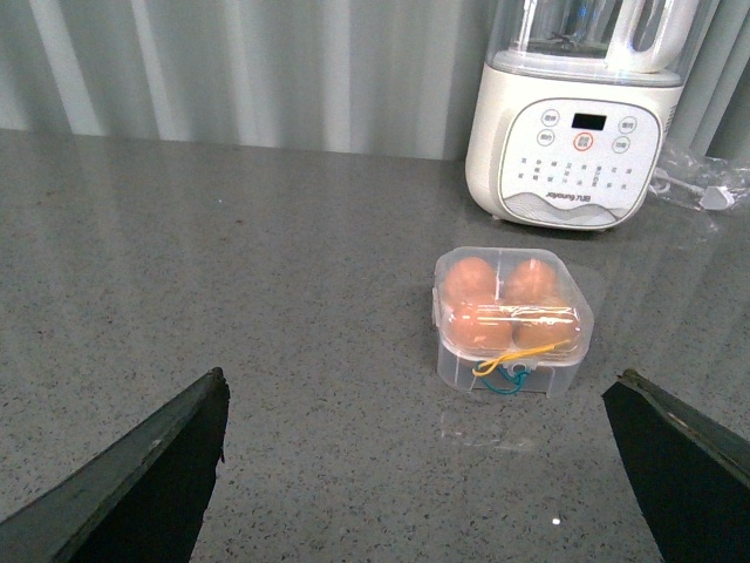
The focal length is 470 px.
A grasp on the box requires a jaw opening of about 10 cm.
